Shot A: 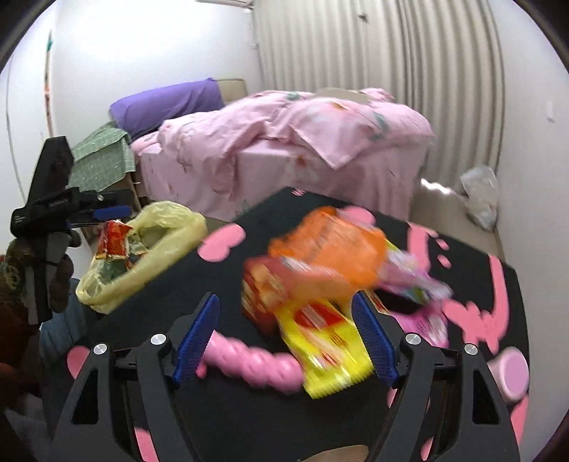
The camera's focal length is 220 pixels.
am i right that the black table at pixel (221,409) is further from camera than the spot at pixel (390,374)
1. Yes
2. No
1
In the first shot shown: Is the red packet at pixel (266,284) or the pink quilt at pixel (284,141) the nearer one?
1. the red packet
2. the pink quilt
1
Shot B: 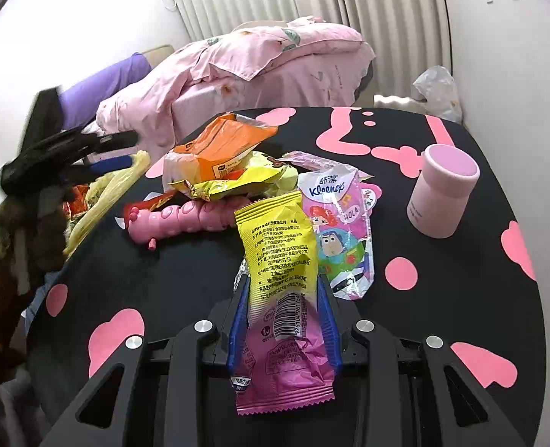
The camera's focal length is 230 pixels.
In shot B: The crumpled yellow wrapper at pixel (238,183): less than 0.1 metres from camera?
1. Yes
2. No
2
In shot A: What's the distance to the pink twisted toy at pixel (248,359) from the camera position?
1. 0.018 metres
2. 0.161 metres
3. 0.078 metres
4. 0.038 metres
2
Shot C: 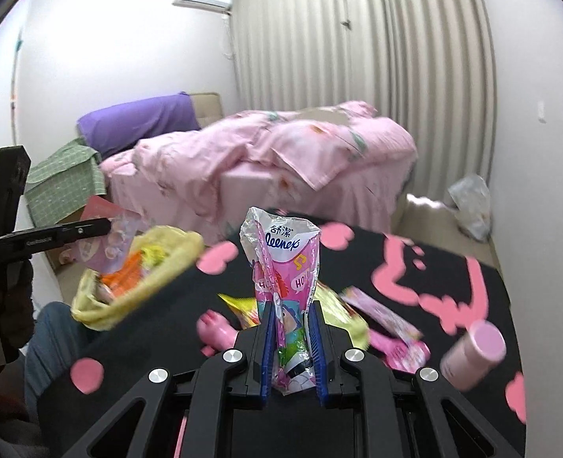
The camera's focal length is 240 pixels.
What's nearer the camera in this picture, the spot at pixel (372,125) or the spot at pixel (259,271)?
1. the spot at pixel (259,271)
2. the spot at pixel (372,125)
1
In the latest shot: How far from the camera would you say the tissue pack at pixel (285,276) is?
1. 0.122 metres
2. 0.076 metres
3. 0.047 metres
1
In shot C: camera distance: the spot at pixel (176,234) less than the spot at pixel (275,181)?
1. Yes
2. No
1
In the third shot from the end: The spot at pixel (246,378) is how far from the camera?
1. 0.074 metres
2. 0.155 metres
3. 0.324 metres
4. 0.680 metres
2
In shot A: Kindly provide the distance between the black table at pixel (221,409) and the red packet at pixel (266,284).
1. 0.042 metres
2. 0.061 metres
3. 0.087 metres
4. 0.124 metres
4
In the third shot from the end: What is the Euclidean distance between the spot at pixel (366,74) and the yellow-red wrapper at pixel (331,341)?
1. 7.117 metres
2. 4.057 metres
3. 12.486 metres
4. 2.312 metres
4
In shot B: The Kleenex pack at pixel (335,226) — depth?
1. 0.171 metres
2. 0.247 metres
1
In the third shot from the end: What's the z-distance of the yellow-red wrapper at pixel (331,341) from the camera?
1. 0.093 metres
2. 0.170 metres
2
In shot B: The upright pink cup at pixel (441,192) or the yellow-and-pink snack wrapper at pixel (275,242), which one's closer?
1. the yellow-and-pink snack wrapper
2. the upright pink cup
1
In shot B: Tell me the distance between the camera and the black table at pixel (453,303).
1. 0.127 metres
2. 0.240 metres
1
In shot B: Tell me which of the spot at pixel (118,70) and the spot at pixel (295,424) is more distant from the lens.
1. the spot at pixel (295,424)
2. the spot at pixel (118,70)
2
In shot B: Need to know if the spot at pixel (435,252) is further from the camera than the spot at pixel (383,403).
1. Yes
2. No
1
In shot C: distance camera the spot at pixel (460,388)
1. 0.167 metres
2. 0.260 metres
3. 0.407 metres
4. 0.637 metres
1
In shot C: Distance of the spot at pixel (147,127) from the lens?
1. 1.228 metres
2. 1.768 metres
2
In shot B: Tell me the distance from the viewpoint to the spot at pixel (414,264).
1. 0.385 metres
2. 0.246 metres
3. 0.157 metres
3
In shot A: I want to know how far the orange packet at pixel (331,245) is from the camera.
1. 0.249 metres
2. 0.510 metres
1
